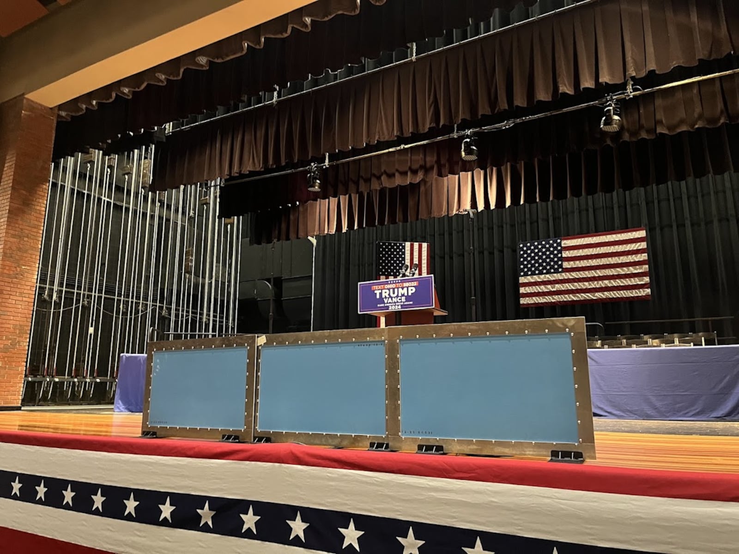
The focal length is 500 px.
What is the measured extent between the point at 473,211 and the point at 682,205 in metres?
3.93

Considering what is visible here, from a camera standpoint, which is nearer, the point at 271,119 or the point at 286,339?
the point at 286,339

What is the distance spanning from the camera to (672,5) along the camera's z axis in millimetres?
4352

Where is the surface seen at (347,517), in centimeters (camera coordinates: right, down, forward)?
(-8, 89, 187)

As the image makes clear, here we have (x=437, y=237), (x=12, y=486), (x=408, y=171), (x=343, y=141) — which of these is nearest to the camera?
(x=12, y=486)

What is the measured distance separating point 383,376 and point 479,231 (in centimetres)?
963

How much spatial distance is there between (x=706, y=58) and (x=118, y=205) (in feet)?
32.5

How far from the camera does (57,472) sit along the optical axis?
2578 mm

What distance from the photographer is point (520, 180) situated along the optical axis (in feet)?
23.4

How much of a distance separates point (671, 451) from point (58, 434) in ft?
9.61

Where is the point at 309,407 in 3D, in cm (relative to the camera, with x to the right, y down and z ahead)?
(-25, 55, 212)

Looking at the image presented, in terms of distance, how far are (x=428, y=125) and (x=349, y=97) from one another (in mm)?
1148

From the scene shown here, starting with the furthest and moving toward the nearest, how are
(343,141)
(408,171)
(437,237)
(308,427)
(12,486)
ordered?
(437,237), (408,171), (343,141), (12,486), (308,427)

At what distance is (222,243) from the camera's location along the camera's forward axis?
12602 millimetres

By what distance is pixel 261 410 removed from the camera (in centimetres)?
222

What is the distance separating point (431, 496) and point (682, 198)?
9.47m

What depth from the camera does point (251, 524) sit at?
2.04m

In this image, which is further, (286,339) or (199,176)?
(199,176)

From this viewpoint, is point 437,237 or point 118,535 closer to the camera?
point 118,535

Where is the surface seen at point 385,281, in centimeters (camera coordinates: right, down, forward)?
(23, 6, 693)

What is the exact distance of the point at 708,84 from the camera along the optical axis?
5.12 metres

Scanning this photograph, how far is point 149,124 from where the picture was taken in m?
5.79

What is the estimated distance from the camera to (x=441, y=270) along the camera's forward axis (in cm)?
1162
